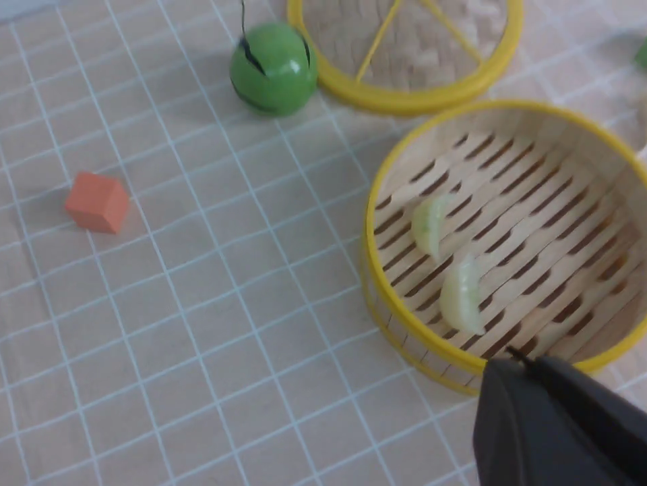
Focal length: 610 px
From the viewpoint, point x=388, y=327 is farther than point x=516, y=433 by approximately fifteen inches.
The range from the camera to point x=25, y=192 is twenty-one inches.
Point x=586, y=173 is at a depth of twenty inches.
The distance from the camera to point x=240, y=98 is twenty-one inches.
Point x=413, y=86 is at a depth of twenty-two inches.
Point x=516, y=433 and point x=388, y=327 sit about fifteen inches from each other.
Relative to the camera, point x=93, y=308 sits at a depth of twenty inches.
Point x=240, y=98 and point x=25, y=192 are eight inches apart.
